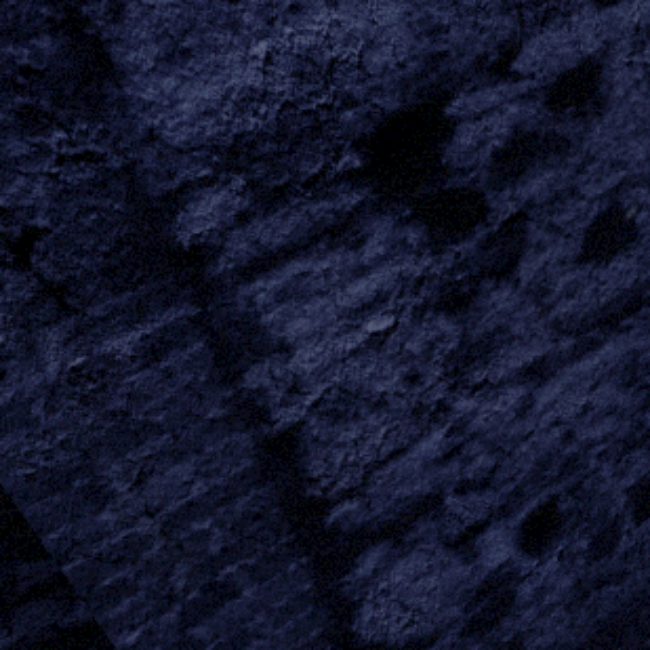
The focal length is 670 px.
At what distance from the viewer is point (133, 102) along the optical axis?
1.21 m

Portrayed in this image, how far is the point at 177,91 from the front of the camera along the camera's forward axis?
122 cm

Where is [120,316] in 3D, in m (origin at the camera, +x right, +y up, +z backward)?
(-0.36, 0.03, -1.34)

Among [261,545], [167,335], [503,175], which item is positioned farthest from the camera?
[261,545]

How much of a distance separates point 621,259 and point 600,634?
1.35 metres

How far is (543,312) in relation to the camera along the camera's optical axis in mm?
1726

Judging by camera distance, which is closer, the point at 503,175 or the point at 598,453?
the point at 503,175

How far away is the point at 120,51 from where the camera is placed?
117 cm

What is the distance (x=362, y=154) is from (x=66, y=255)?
58 centimetres

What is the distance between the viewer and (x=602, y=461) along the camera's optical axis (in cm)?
203

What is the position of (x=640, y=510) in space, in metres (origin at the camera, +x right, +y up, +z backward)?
(1.05, -0.61, -2.19)

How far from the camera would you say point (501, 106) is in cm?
146

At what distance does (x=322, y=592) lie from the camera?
5.83 ft

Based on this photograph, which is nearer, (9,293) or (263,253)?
(9,293)

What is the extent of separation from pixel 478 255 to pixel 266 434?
63 cm

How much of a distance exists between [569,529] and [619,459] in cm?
26

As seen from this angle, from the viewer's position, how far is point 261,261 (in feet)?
4.59

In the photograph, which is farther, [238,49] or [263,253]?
[263,253]

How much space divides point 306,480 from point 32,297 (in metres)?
0.71

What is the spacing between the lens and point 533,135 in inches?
59.6

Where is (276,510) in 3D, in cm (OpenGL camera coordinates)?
(-9, -40, -164)

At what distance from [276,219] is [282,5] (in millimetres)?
412

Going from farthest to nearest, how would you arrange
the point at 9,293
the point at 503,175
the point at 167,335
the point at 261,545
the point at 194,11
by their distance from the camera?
the point at 261,545 → the point at 503,175 → the point at 167,335 → the point at 9,293 → the point at 194,11
